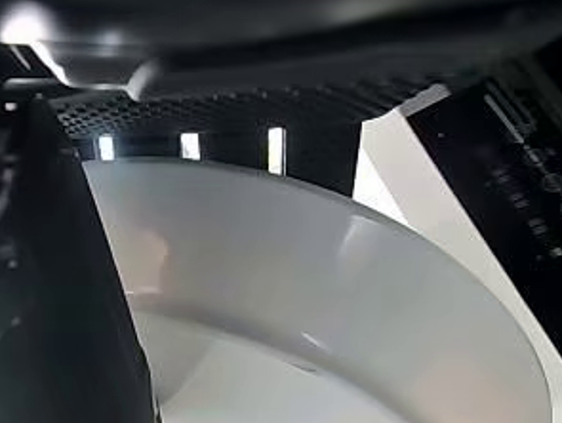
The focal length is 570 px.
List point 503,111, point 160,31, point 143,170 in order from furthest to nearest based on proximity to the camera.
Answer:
point 503,111
point 143,170
point 160,31

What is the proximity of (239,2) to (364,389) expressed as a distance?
0.096m

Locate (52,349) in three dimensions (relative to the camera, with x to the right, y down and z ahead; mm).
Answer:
(-25, 15, 59)

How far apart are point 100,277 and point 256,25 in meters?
0.033

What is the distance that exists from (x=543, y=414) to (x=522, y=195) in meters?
0.339

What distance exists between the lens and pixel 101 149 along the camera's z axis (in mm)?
116

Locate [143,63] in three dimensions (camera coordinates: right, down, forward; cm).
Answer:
(-1.3, -1.4, 5.4)

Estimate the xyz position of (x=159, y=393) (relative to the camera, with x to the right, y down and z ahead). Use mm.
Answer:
(-29, 44, 133)

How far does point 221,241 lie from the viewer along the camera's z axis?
0.402 ft

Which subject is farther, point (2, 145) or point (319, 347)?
point (319, 347)

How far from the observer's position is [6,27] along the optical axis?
52 mm

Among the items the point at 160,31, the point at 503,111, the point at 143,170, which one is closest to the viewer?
the point at 160,31

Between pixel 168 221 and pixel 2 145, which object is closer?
pixel 2 145

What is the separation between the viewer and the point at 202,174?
0.118m

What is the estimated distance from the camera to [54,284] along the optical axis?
5.8 centimetres

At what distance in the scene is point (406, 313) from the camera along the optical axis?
5.22 inches

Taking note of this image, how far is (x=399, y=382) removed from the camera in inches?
5.07

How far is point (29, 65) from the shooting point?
58mm

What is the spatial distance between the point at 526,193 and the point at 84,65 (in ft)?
1.484

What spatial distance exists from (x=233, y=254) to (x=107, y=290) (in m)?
0.058

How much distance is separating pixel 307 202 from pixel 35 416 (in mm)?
75

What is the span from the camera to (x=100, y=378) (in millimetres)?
64

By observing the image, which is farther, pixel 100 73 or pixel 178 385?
pixel 178 385
